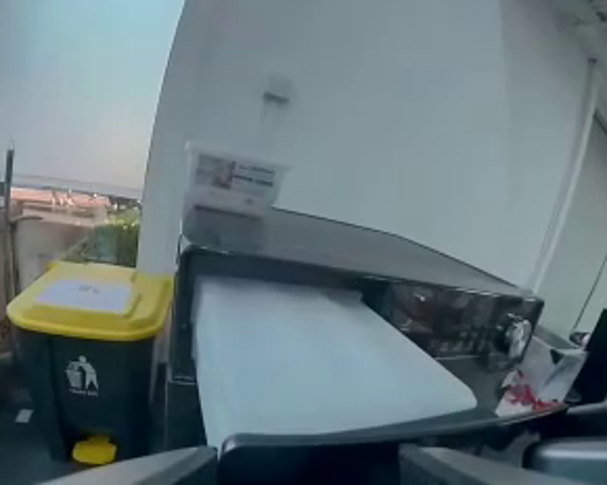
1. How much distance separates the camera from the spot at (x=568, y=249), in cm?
221.3 cm
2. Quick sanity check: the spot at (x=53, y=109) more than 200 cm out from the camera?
No
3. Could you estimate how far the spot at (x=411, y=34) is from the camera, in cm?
116.1 cm
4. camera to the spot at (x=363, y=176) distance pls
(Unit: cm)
123.7 cm
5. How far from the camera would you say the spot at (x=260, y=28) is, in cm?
97.5 cm
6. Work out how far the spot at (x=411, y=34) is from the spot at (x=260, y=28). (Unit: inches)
24.0 in
